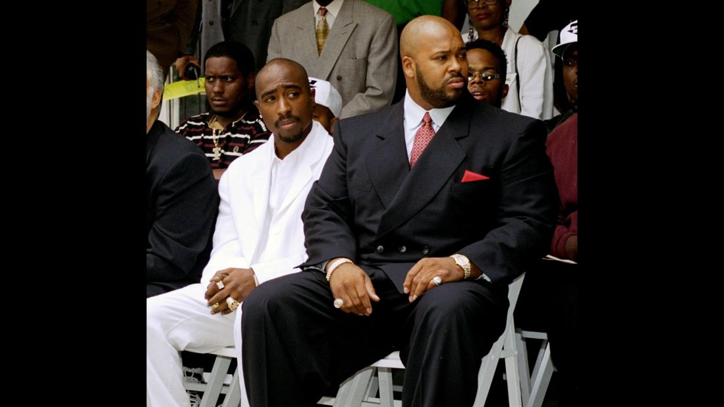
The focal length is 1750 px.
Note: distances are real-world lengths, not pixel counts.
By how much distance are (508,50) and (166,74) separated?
2.52 meters

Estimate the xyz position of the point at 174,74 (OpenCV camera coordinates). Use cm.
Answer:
(-129, -88, 1198)

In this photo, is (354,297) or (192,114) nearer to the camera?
(354,297)

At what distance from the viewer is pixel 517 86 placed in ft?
30.9

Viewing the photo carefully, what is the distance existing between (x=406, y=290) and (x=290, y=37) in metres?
4.41

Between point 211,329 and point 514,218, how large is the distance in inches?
60.1

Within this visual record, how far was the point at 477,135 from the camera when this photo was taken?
261 inches

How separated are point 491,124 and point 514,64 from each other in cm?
280

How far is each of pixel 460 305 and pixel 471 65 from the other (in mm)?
3291

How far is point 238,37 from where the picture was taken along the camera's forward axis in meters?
11.0

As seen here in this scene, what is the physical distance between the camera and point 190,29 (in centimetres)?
1095

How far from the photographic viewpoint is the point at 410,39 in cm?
722

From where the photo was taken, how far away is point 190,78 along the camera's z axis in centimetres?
1101

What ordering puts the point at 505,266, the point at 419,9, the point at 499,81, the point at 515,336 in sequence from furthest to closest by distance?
the point at 419,9 → the point at 499,81 → the point at 515,336 → the point at 505,266

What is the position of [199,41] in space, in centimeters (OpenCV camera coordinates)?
(-108, -108, 1159)

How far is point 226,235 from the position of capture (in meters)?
7.83

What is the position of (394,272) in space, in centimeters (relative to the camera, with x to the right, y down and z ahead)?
(12, 25, 634)

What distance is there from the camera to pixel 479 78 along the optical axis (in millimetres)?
8758

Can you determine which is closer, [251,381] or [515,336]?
[251,381]

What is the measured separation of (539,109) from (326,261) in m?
3.09

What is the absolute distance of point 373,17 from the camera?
9961 millimetres

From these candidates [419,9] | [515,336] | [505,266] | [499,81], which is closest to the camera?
[505,266]

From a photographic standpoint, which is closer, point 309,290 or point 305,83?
point 309,290
